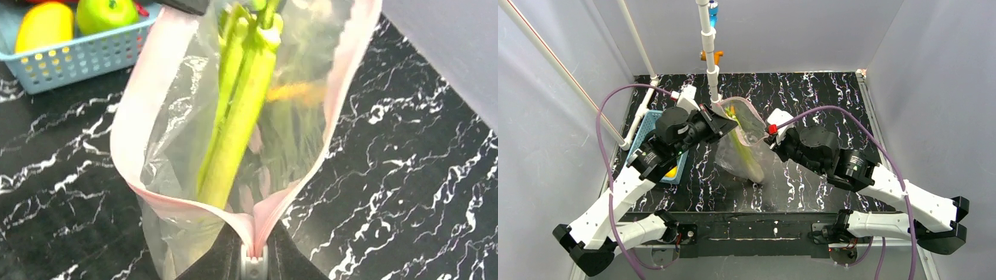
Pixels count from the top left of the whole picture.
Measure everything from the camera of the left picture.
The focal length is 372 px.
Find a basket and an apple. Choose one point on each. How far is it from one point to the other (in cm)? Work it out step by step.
Basket: at (59, 55), depth ≈ 42.7 cm
Apple: at (106, 7), depth ≈ 46.1 cm
Offset in the image plane ≈ 8.2 cm
Depth offset = 46.1 − 42.7 = 3.4 cm
Distance = √(offset in the image plane² + depth offset²) = √(8.2² + 3.4²) = 8.9 cm
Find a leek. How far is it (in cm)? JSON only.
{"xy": [240, 123], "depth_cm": 16.4}
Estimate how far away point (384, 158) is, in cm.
57.1
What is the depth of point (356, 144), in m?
0.567
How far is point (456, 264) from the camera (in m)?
0.532
